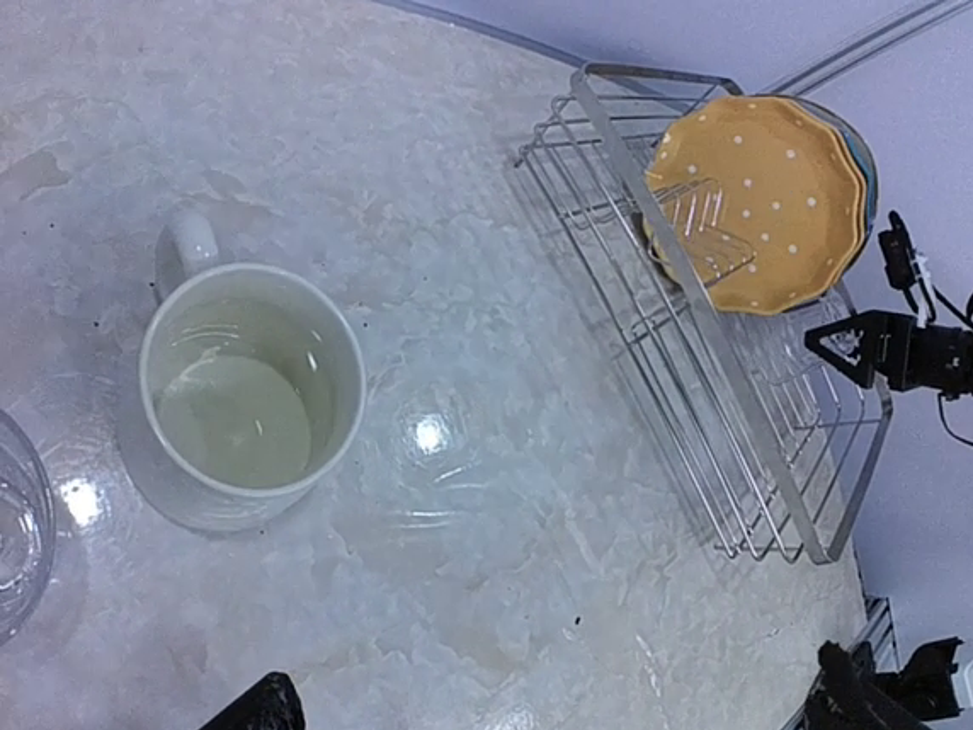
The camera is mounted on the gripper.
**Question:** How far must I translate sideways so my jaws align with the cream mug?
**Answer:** That's 14.8 cm to the left.

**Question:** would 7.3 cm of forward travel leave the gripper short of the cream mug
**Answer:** yes

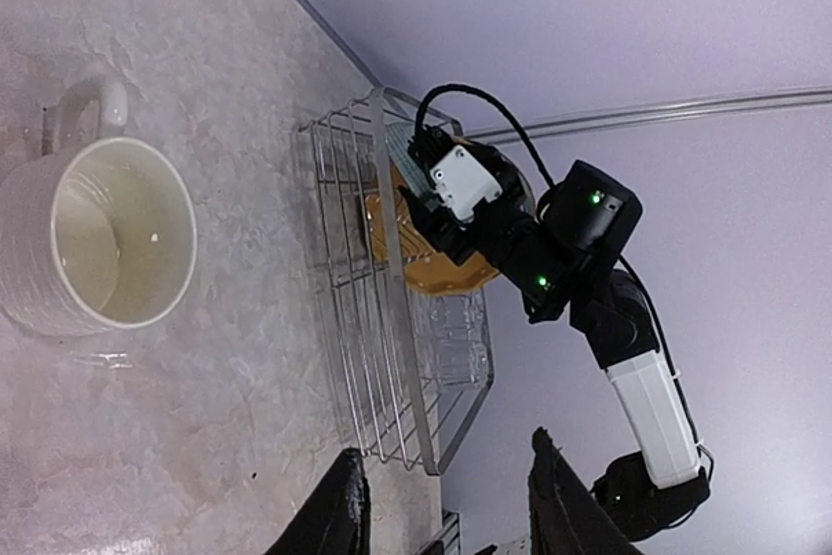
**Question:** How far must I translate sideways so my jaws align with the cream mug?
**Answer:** That's 21.0 cm to the left.

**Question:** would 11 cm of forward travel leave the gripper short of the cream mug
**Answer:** yes

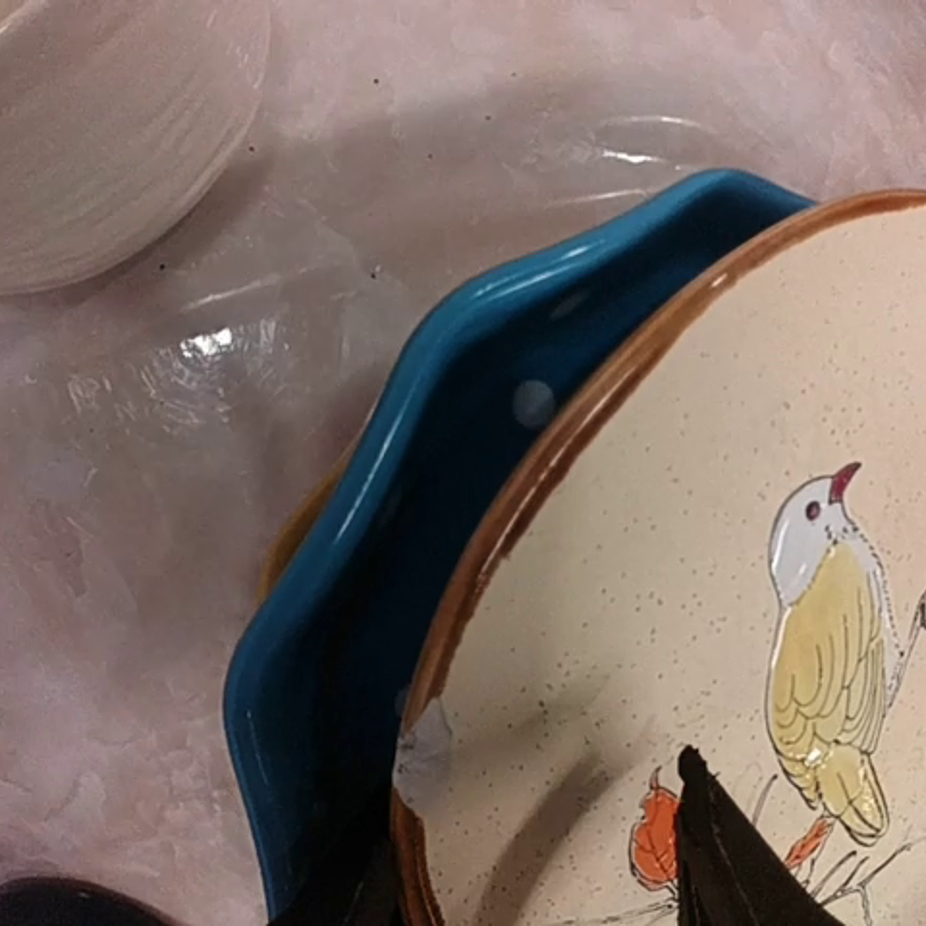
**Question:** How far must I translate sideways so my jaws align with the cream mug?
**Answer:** That's 6.3 cm to the left.

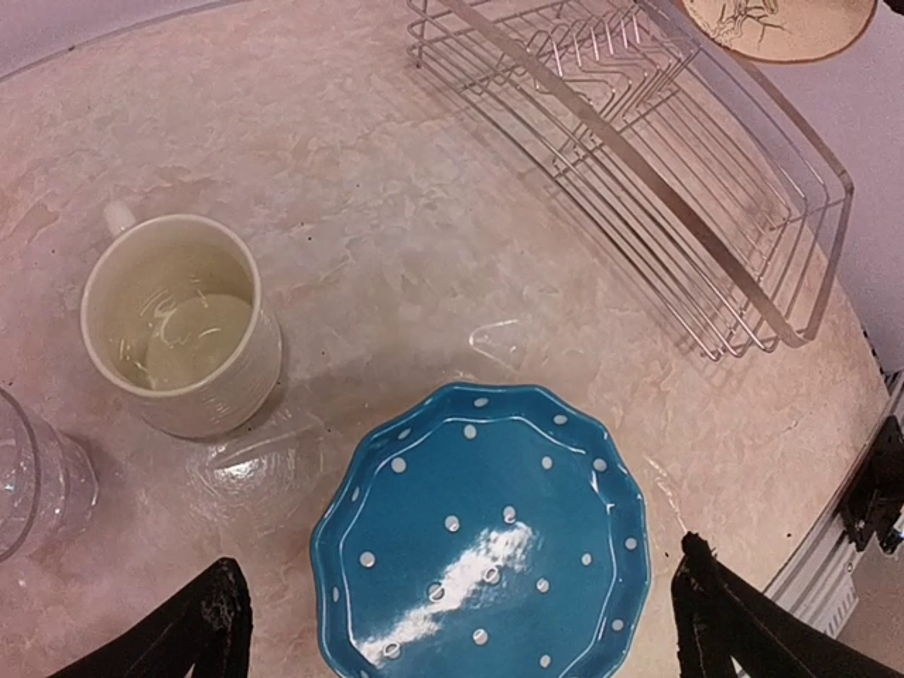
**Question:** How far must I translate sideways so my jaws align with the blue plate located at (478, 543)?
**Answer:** That's 1.2 cm to the right.

